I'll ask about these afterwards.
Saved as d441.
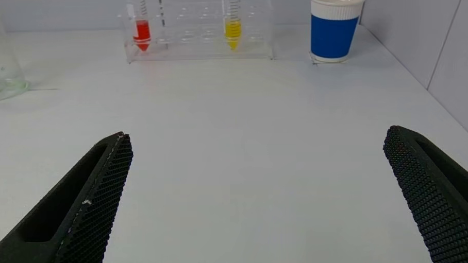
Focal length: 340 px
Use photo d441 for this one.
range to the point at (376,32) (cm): 60.7
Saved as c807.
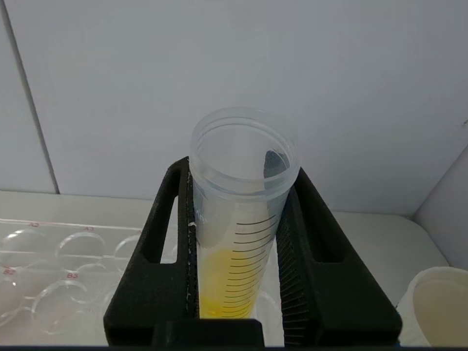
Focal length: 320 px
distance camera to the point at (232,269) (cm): 12.0
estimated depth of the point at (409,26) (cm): 24.4
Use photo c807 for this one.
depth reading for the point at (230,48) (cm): 24.1
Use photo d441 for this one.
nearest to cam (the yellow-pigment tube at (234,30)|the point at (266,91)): point at (266,91)
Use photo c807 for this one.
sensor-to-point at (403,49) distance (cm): 25.4
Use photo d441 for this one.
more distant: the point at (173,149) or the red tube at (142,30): red tube at (142,30)
